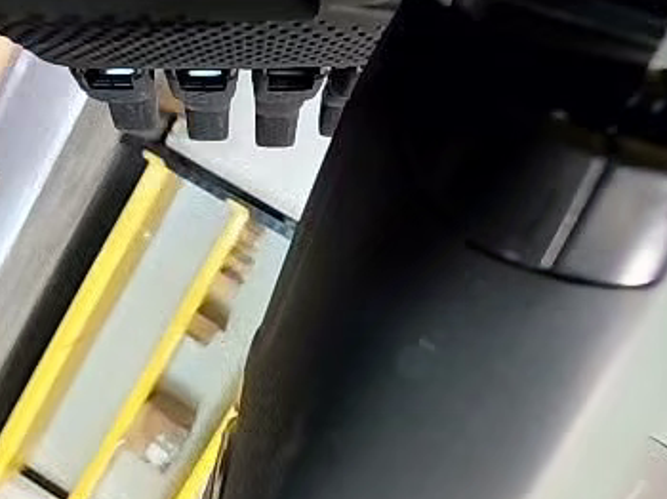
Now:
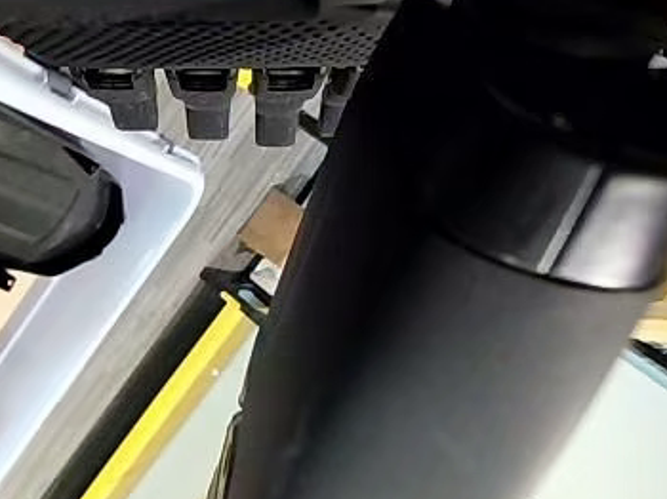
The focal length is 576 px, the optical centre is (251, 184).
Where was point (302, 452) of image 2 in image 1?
on the gripper
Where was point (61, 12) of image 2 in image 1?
on the gripper
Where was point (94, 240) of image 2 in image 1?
out of view
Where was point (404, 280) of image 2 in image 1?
on the gripper
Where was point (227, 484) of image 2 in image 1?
on the gripper
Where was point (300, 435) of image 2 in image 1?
on the gripper
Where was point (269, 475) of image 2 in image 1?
on the gripper
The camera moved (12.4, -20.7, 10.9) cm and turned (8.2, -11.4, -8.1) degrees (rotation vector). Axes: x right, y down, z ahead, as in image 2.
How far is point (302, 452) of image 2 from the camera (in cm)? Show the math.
Same point in image 1: it moves with the camera, so can't triangulate
Depth by eye: about 6.5 cm
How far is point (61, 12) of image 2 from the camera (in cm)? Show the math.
Same point in image 1: it moves with the camera, so can't triangulate
Depth by eye: about 6.7 cm
